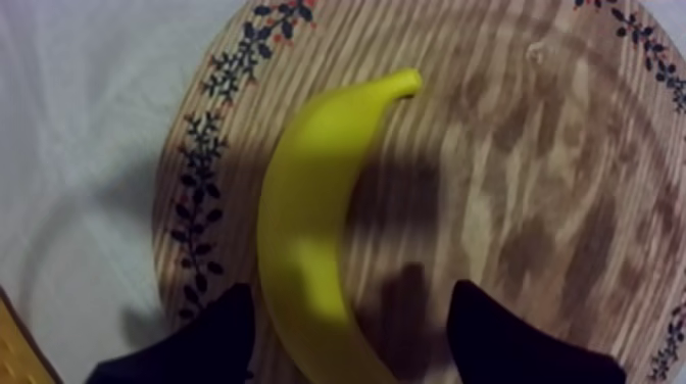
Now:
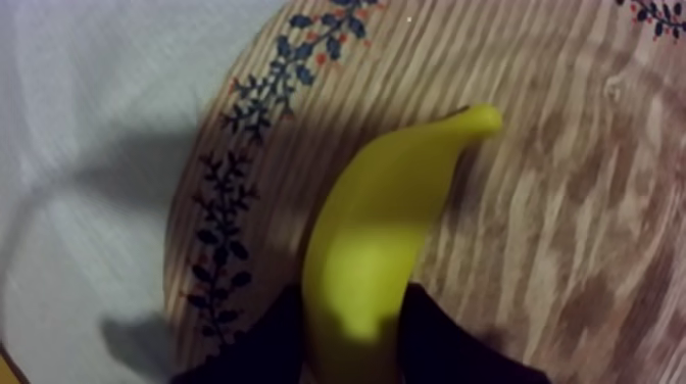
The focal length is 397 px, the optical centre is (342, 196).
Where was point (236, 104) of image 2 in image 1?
[212, 75]
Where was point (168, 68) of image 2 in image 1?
[160, 52]
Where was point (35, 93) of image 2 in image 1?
[49, 76]
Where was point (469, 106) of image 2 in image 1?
[398, 71]
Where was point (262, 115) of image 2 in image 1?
[232, 82]
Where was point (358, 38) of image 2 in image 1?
[307, 21]
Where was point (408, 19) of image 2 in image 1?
[347, 4]
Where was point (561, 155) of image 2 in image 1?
[486, 110]
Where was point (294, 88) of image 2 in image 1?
[257, 61]
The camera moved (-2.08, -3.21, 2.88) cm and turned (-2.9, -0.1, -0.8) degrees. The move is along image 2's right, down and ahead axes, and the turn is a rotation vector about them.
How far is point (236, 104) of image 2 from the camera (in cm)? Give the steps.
In image 1: (212, 75)
Lens distortion: too large to triangulate
Depth: about 14.1 cm
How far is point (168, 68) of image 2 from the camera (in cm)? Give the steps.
In image 1: (160, 52)
Lens distortion: too large to triangulate
Depth: about 14.9 cm
